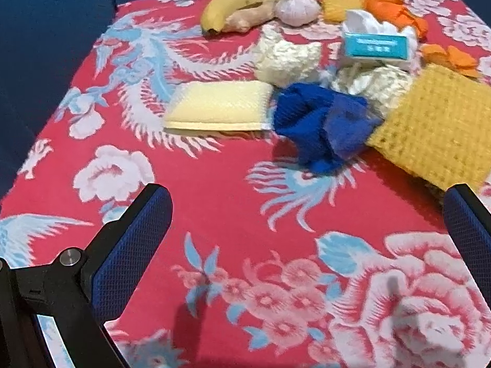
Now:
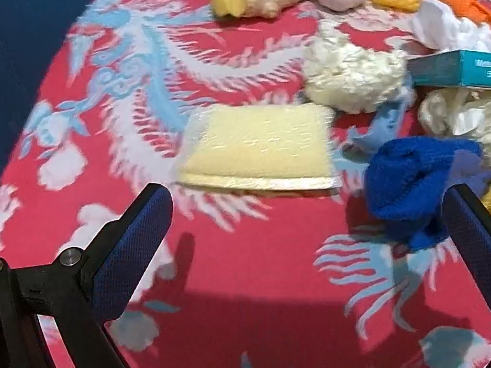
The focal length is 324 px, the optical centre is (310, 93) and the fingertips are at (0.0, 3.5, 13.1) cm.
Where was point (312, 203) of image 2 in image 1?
[251, 143]
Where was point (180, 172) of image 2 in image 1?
[166, 121]
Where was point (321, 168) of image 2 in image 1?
[257, 118]
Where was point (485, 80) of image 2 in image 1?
[366, 52]
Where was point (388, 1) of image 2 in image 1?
[334, 17]
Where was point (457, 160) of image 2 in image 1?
[338, 102]
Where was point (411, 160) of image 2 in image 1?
[296, 94]
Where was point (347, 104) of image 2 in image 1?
[281, 81]
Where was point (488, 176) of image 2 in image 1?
[374, 122]
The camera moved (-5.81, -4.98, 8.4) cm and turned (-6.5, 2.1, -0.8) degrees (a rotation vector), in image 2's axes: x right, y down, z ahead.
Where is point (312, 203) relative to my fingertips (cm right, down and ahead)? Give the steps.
Same point in image 1: (251, 143)
Lens distortion: small
With the camera's turn undone = (251, 143) rotated by (6.5, -2.1, 0.8) degrees = (239, 105)
Disparity in y = 105 - 203 = -98 px
Pixels from centre = 105 - 93 = 12 px
Depth = (focal length · move down - pixels from centre · move ahead) / disparity = (324 · (-4.98) - 12 · 8.4) / (-98) = (-1613.52 - 100.8) / (-98) = -1714.32 / (-98) = 17.5 cm
Right of the camera ≈ 0.1 cm
Down from the camera ≈ 6.2 cm
From the fingertips = (right, down, depth) - fingertips = (0.1, 6.2, 17.5) - (0.0, 3.5, 13.1) = (0.1, 2.7, 4.4) cm
Between the fingers? no
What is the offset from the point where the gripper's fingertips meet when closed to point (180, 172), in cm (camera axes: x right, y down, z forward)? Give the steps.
Same point in image 1: (166, 121)
Lens distortion: noticeable, but triangulation still works here
With the camera's turn undone = (166, 121) rotated by (6.5, -2.1, 0.8) degrees = (152, 82)
Disparity in y = 82 - 172 = -90 px
Pixels from centre = 82 - 93 = -11 px
Depth = (focal length · move down - pixels from centre · move ahead) / disparity = (324 · (-4.98) - (-11) · 8.4) / (-90) = (-1613.52 - (-92.4)) / (-90) = -1521.12 / (-90) = 16.9 cm
Right of the camera ≈ -7.4 cm
Down from the camera ≈ 4.5 cm
From the fingertips = (right, down, depth) - fingertips = (-7.4, 4.5, 16.9) - (0.0, 3.5, 13.1) = (-7.4, 1.0, 3.8) cm
Between the fingers? no
